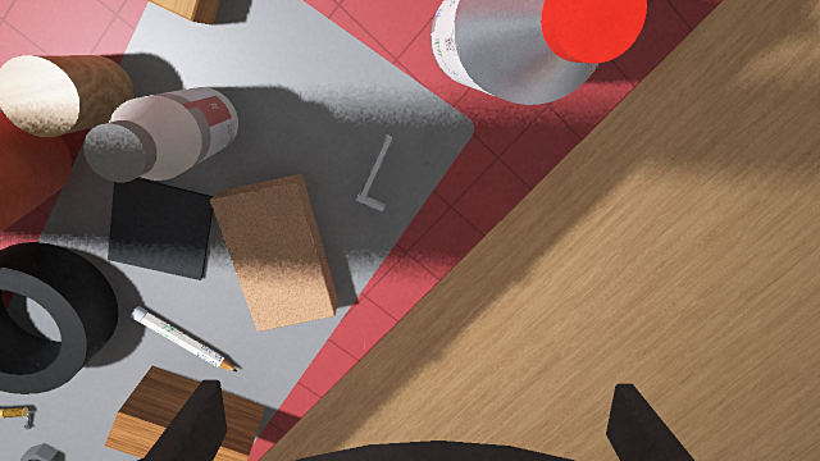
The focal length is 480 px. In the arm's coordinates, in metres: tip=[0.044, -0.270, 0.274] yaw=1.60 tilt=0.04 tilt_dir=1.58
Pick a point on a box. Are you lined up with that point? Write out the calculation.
Box: at (277, 251)
Spot straight below the gripper: (393, 153)
Gap right in the image ≈ -0.091 m
Gap up in the image ≈ -0.072 m
Image right, in the arm's axes = (cos(yaw), sin(yaw)) = (cos(1.60), sin(1.60)) = (-0.029, 1.000)
Image up, in the arm's axes = (-sin(yaw), cos(yaw)) = (-1.000, -0.029)
Move = gap right × image right + gap up × image up = -0.091 × (-0.029, 1.000) + (-0.072) × (-1.000, -0.029) = (0.075, -0.089) m
Target = tip + move = (0.044, -0.270) + (0.075, -0.089) = (0.119, -0.359) m
Length of the move = √(0.075² + (-0.089)²) = 0.116 m
Lined up (within 0.02 m)? 0.116 ≥ 0.02, so no
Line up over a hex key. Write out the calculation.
Hex key: at (373, 176)
Spot straight below the gripper: (393, 153)
Gap right in the image ≈ -0.016 m
Gap up in the image ≈ -0.017 m
Image right, in the arm's axes = (cos(yaw), sin(yaw)) = (cos(1.60), sin(1.60)) = (-0.029, 1.000)
Image up, in the arm's axes = (-sin(yaw), cos(yaw)) = (-1.000, -0.029)
Move = gap right × image right + gap up × image up = -0.016 × (-0.029, 1.000) + (-0.017) × (-1.000, -0.029) = (0.017, -0.016) m
Target = tip + move = (0.044, -0.270) + (0.017, -0.016) = (0.061, -0.286) m
Length of the move = √(0.017² + (-0.016)²) = 0.023 m
Lined up before the move (within 0.02 m)? 0.023 ≥ 0.02, so no
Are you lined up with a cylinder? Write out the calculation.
Cylinder: at (62, 92)
Spot straight below the gripper: (393, 153)
Gap right in the image ≈ -0.203 m
Gap up in the image ≈ 0.049 m
Image right, in the arm's axes = (cos(yaw), sin(yaw)) = (cos(1.60), sin(1.60)) = (-0.029, 1.000)
Image up, in the arm's axes = (-sin(yaw), cos(yaw)) = (-1.000, -0.029)
Move = gap right × image right + gap up × image up = -0.203 × (-0.029, 1.000) + 0.049 × (-1.000, -0.029) = (-0.043, -0.204) m
Target = tip + move = (0.044, -0.270) + (-0.043, -0.204) = (0.001, -0.474) m
Length of the move = √((-0.043)² + (-0.204)²) = 0.208 m
Lined up (within 0.02 m)? 0.208 ≥ 0.02, so no
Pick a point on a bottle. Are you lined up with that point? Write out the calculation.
Bottle: at (520, 48)
Spot straight below the gripper: (393, 153)
Gap right in the image ≈ 0.045 m
Gap up in the image ≈ 0.078 m
Image right, in the arm's axes = (cos(yaw), sin(yaw)) = (cos(1.60), sin(1.60)) = (-0.029, 1.000)
Image up, in the arm's axes = (-sin(yaw), cos(yaw)) = (-1.000, -0.029)
Move = gap right × image right + gap up × image up = 0.045 × (-0.029, 1.000) + 0.078 × (-1.000, -0.029) = (-0.079, 0.043) m
Target = tip + move = (0.044, -0.270) + (-0.079, 0.043) = (-0.035, -0.227) m
Length of the move = √((-0.079)² + 0.043²) = 0.090 m
Lined up (within 0.02 m)? 0.090 ≥ 0.02, so no
